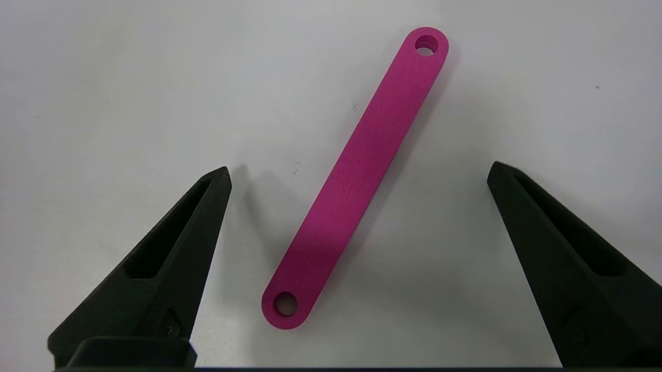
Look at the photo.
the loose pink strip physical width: 0.7 inches
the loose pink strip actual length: 5.1 inches
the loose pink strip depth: 4.9 inches
